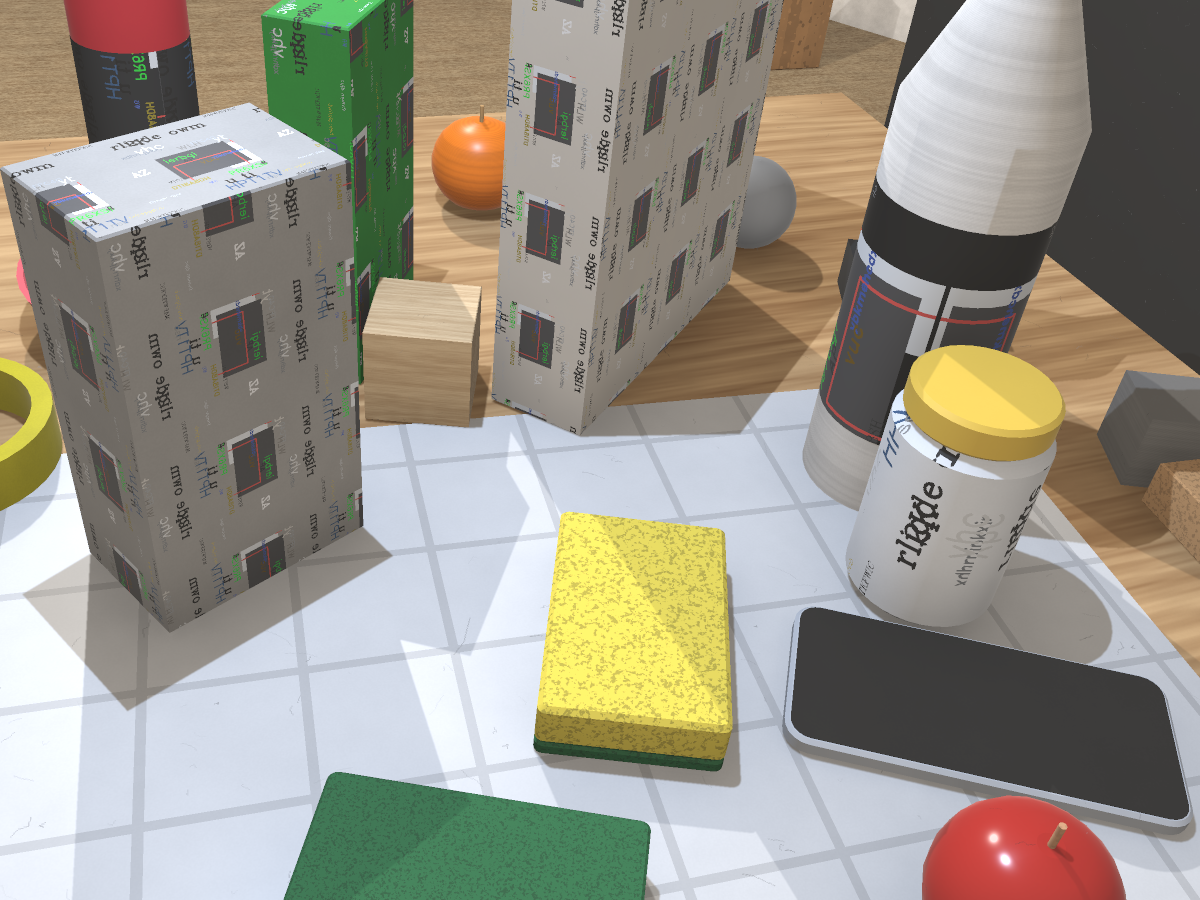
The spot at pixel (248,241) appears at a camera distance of 15.4 inches.
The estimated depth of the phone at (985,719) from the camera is 17.8 inches.
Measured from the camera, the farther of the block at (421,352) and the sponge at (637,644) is the block.
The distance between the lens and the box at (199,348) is 15.7 inches.
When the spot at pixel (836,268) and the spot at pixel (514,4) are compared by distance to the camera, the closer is the spot at pixel (514,4).
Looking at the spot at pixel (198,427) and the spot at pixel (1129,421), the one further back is the spot at pixel (1129,421).
